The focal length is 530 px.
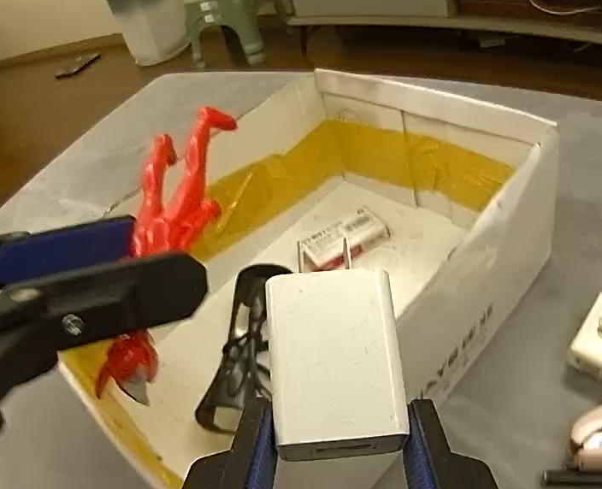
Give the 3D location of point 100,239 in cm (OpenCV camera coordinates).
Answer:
(-6.9, -0.2, 17.3)

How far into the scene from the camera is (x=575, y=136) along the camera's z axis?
47.6 cm

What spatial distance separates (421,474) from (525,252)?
0.254m

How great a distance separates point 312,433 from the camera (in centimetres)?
10.4

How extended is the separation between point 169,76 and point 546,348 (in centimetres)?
79.3

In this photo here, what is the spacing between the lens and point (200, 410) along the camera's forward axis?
13.07 inches

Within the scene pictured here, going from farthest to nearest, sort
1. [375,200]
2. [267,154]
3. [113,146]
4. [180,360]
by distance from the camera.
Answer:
[113,146] > [375,200] > [267,154] > [180,360]

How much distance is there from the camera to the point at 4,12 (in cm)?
338.9

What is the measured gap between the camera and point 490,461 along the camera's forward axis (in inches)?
10.72

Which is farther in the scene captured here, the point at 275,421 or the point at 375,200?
the point at 375,200

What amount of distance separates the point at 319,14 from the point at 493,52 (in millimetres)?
627

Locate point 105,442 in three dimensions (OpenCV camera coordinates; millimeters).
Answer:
(-148, 145, 356)

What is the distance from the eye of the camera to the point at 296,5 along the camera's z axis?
5.891ft

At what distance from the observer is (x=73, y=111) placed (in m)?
2.318

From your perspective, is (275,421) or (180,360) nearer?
(275,421)

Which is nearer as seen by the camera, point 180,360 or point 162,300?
point 162,300

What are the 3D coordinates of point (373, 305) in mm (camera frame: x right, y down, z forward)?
(16, 14, 119)

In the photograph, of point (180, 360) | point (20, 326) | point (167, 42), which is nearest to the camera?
point (20, 326)

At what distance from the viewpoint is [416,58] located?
68.33 inches

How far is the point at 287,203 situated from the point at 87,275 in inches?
13.78

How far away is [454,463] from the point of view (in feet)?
0.294

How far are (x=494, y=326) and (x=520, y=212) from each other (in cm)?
8.3

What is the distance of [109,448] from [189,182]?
0.875ft
